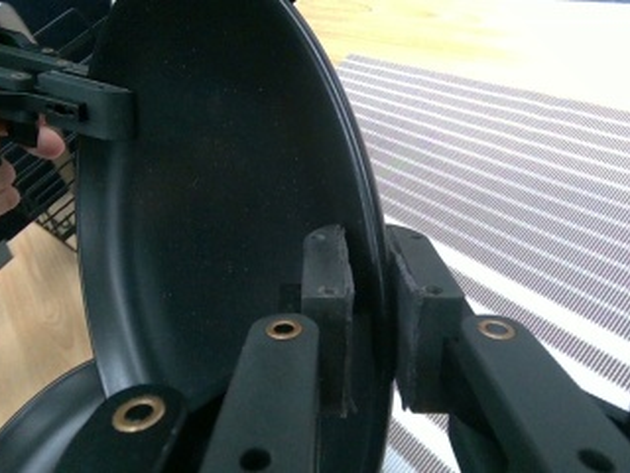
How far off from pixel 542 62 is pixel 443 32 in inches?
4.42

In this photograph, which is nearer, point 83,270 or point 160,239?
point 160,239

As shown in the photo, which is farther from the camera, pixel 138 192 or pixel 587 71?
pixel 587 71

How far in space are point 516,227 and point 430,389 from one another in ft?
0.69

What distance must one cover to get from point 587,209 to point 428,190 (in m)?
0.10

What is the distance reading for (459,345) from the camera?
6.9 cm

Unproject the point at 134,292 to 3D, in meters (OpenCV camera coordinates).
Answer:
(-0.098, 0.031, 0.235)

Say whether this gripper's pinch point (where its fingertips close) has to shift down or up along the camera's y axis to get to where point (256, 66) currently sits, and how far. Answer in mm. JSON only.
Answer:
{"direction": "up", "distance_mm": 64}

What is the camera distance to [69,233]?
437 millimetres

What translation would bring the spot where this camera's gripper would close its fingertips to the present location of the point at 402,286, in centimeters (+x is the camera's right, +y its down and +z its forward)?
(0.6, 0.1, -3.0)

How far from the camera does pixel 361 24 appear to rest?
0.49m

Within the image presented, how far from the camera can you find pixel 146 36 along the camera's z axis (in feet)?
0.58

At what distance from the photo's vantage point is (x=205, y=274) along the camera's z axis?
0.639 feet

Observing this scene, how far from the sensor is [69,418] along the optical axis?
0.27 meters

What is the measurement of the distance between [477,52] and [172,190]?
0.31m

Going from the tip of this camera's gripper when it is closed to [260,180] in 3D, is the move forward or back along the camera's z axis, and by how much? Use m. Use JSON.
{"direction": "forward", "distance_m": 0.049}

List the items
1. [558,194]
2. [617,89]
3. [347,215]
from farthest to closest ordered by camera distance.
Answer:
[617,89] > [558,194] > [347,215]

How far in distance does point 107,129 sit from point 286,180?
10.6 cm

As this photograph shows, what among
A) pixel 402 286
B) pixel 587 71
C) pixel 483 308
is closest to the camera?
pixel 402 286

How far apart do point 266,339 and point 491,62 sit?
372mm

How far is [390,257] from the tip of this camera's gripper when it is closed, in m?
0.02

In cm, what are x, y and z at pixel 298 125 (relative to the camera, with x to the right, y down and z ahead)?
(-0.5, -3.3, 12.9)

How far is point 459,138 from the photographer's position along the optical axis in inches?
12.63

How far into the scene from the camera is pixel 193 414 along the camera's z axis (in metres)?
0.06

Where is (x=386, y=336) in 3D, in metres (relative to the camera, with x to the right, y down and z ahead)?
(0.015, 0.020, 0.088)

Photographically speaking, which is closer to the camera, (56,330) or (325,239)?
(325,239)

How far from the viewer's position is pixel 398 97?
378mm
